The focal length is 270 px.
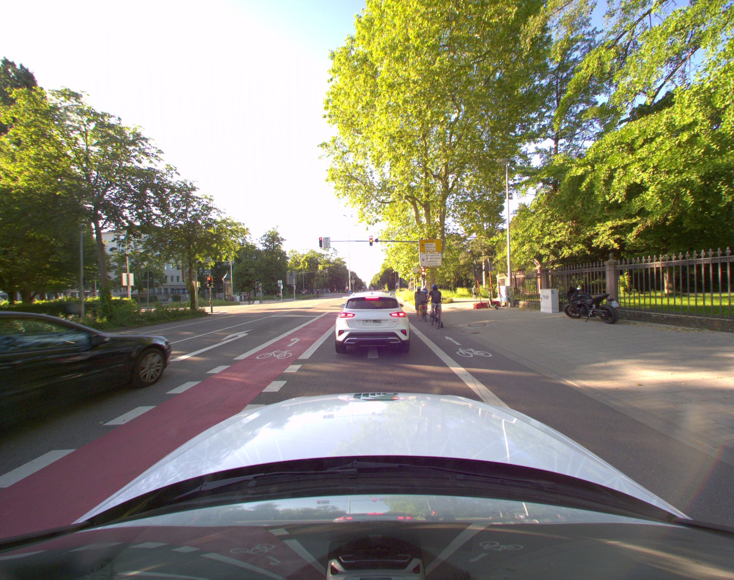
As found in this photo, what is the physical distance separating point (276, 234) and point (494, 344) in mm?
61902

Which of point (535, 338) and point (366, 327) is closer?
point (366, 327)

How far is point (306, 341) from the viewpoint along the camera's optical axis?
828cm

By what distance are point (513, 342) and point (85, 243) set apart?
85.5 ft

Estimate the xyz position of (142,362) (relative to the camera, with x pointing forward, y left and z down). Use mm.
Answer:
(4446, 3712, 1190)

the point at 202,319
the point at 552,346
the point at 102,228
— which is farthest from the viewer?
the point at 202,319

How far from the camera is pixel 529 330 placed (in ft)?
28.9

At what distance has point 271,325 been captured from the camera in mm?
12451

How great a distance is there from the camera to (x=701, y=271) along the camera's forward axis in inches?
276

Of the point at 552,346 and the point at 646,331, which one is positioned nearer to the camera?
the point at 552,346

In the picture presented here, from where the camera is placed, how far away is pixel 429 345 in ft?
24.6

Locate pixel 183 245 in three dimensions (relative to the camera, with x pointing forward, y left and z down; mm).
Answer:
(18544, 12758, -2891)

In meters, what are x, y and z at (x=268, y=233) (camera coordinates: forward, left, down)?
(66.94, 25.20, -13.12)

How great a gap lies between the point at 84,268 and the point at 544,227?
29.1 meters

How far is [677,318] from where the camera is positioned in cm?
751

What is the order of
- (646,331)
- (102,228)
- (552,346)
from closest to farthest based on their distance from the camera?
1. (552,346)
2. (646,331)
3. (102,228)

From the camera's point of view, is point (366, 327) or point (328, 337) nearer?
point (366, 327)

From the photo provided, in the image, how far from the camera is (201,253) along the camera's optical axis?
19.5 meters

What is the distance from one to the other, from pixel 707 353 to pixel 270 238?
70187 mm

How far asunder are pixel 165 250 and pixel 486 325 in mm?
23548

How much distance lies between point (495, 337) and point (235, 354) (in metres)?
7.25

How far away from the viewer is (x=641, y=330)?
7.34m

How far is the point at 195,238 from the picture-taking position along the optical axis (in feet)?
59.1
